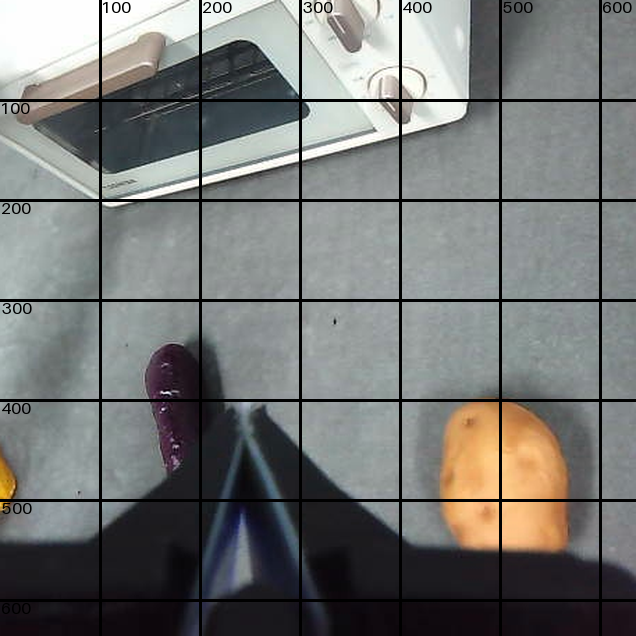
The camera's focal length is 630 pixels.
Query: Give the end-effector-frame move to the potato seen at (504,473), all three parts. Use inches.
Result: 5.1 inches right; 5.0 inches down; 6.0 inches forward
